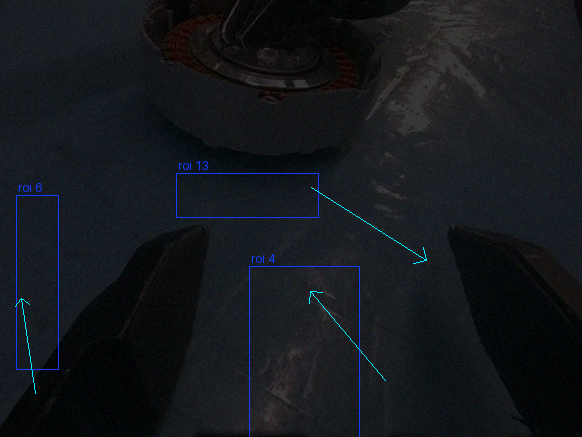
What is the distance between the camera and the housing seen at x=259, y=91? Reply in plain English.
Relative to the camera, the housing seen at x=259, y=91 sits at a depth of 113 millimetres.
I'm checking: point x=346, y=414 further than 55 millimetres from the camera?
Yes.
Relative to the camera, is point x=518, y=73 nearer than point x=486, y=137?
No.
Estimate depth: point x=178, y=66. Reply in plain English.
Along the camera's viewing axis, point x=178, y=66 is 114 millimetres out.
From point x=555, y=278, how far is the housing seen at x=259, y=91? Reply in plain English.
Point x=555, y=278 and the housing seen at x=259, y=91 sit about 92 millimetres from each other.
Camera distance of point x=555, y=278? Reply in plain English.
From the look of it, point x=555, y=278 is 67 millimetres from the camera.
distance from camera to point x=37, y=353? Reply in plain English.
Point x=37, y=353 appears at a camera distance of 82 millimetres.
